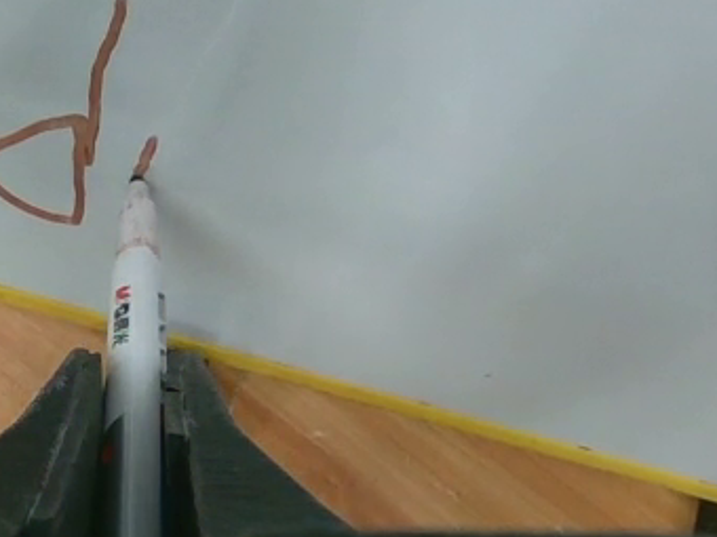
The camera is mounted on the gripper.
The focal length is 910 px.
Say whether point (207,57) sits closer to the lens than point (589,403) does.
Answer:
yes
Say whether point (439,49) sits closer to the lens than point (659,234) does.
Answer:
yes
Say whether point (621,253) sits closer to the lens than point (635,495) does.
Answer:
yes
